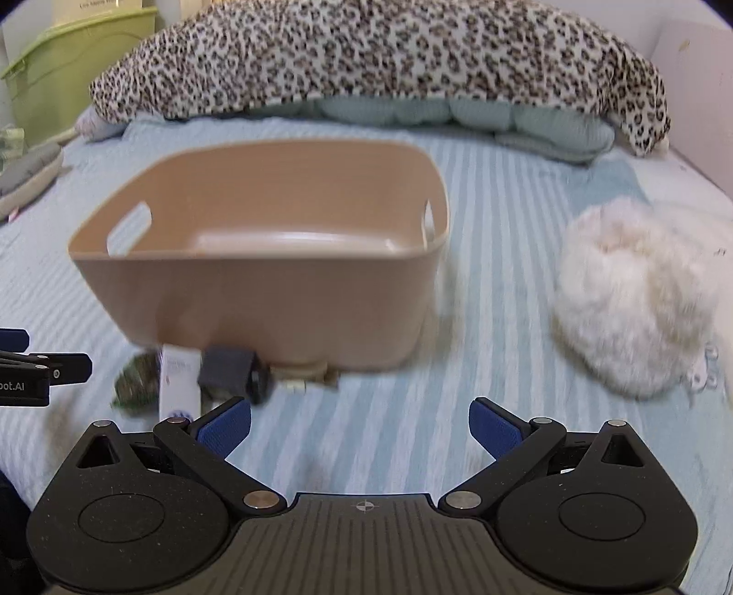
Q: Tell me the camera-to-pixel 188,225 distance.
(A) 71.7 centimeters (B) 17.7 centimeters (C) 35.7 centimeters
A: (C)
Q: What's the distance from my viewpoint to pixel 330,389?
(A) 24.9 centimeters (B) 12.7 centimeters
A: (A)
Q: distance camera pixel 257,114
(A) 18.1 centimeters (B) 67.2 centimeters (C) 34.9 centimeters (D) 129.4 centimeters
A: (B)
